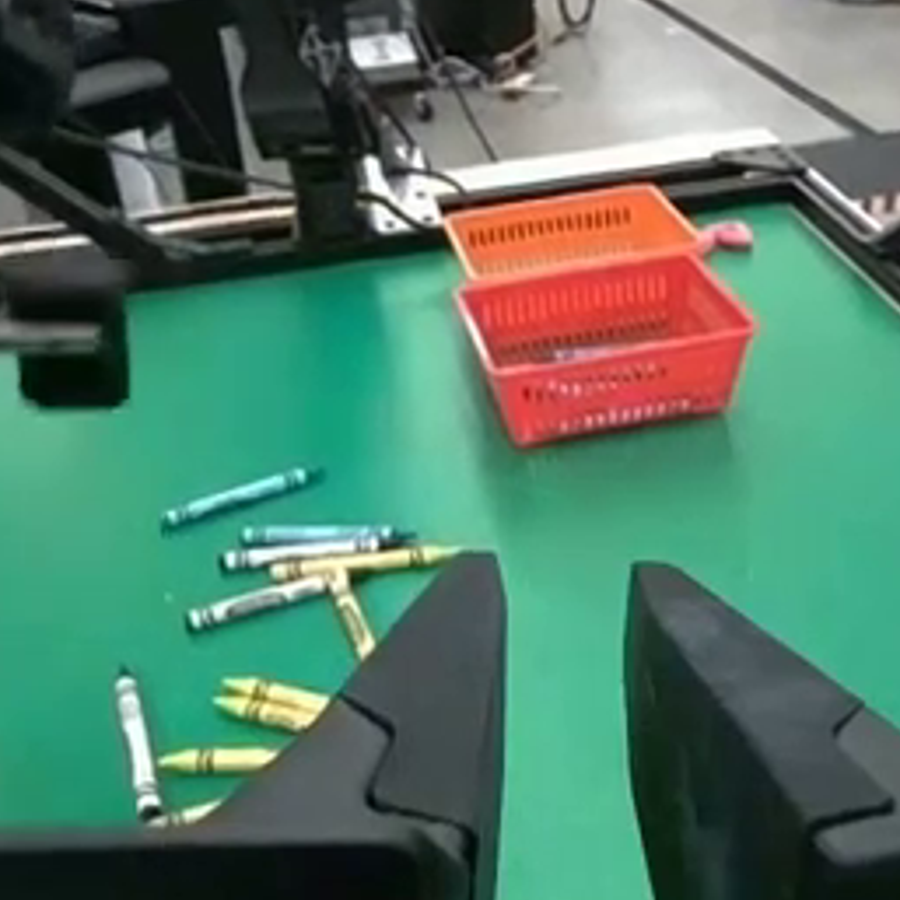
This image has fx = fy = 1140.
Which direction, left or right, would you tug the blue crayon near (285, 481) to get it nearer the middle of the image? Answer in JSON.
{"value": "right"}

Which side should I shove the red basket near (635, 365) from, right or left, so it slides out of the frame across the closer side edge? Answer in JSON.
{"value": "left"}

